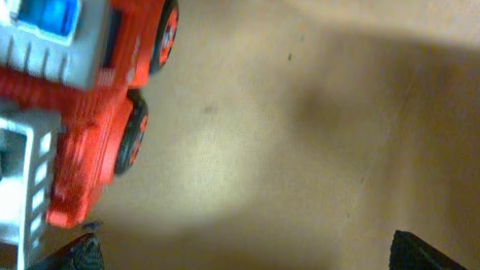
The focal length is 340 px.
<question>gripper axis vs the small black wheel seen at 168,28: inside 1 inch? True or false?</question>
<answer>false</answer>
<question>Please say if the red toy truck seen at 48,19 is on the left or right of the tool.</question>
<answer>Going by the photo, left.</answer>
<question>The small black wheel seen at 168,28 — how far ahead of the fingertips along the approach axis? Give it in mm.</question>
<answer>It's 57 millimeters.</answer>
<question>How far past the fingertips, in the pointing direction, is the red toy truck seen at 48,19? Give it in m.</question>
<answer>0.008 meters from the fingertips.</answer>
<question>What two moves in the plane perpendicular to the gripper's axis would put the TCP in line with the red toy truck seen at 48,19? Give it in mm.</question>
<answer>Shift 43 millimeters left and 63 millimeters up.</answer>
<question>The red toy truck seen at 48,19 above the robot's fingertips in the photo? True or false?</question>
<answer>True.</answer>
